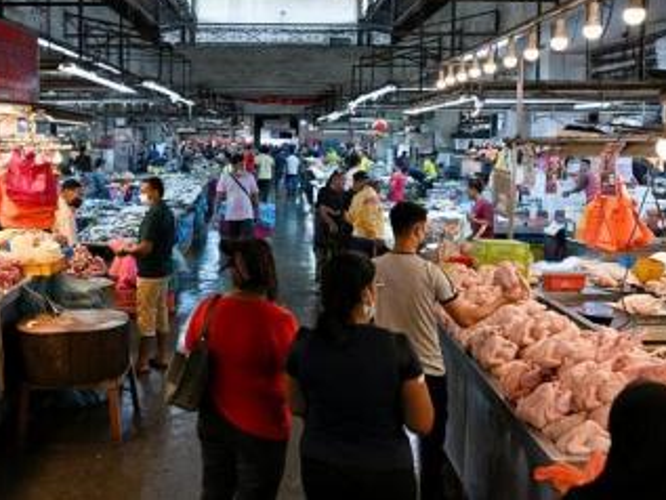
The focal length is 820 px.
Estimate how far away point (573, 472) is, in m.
3.213
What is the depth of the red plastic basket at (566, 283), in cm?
648.8
